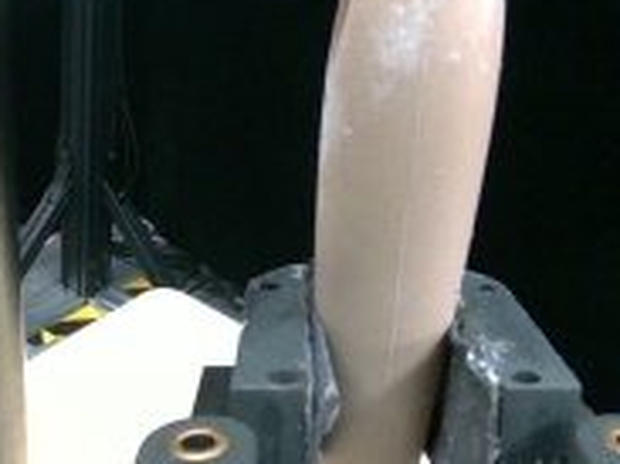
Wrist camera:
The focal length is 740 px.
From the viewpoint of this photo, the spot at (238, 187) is 134.9 centimetres away.
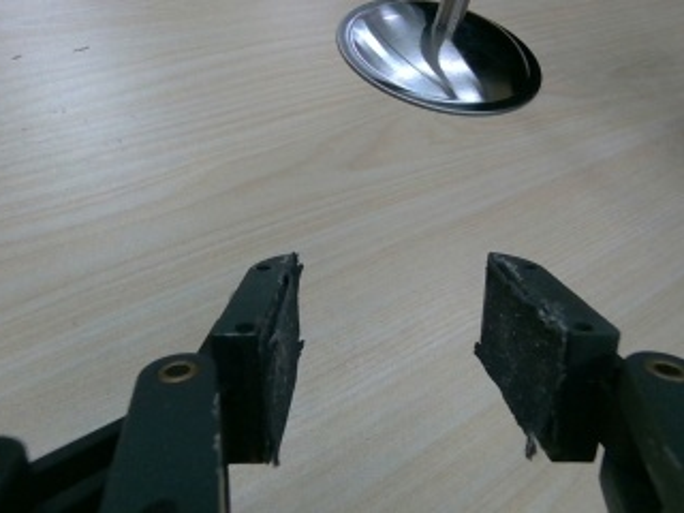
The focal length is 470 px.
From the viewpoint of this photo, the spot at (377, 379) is 17.3 centimetres away.
